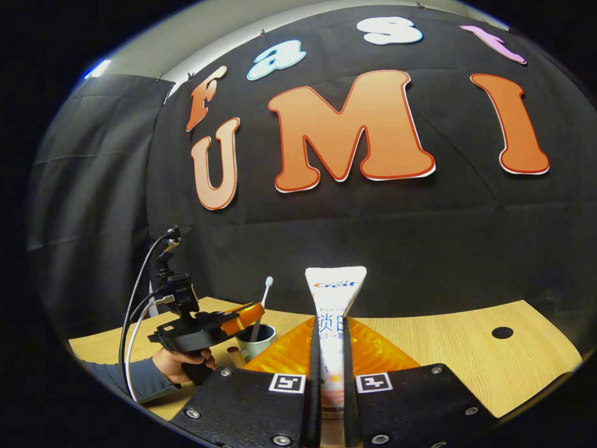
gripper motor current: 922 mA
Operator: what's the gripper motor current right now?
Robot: 922 mA
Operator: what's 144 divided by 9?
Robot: it's 16
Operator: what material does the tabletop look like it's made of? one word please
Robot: wood
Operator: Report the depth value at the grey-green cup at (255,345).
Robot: 27.2 cm
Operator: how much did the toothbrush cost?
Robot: i can't tell what it cost from a photo.
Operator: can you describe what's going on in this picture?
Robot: a gripper is holding a white tube upright in front of the camera, while a hand on the left holds another black and orange gripper near a cup with a toothbrush in it. behind them is a black curtain with big colorful letters on it.
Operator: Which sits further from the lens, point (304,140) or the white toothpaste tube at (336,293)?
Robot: point (304,140)
